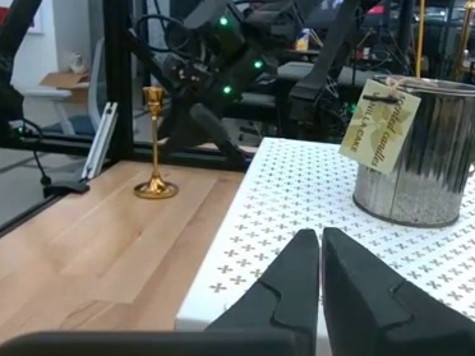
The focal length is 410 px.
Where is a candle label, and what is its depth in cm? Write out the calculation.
Pixel: (374, 139)
Edge pixels: (363, 165), (394, 89)
Apparent size = √((394 − 363)² + (165 − 89)²) = 82 px
True size ≈ 5.0 cm
Distance = focal length × true size ÷ apparent size = 410 × 5.0 ÷ 82 = 25.0 cm
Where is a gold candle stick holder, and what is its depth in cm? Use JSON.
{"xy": [155, 189], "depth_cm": 64.4}
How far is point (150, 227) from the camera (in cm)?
54.1
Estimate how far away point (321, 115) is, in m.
0.73
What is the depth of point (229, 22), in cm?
56.1
